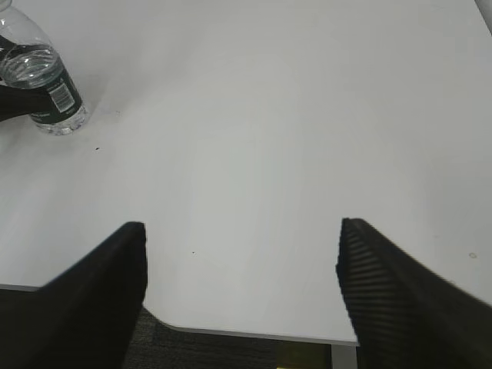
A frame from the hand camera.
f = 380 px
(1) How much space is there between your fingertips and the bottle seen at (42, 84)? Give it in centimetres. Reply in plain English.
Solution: Around 36.7 centimetres to the bottle seen at (42, 84).
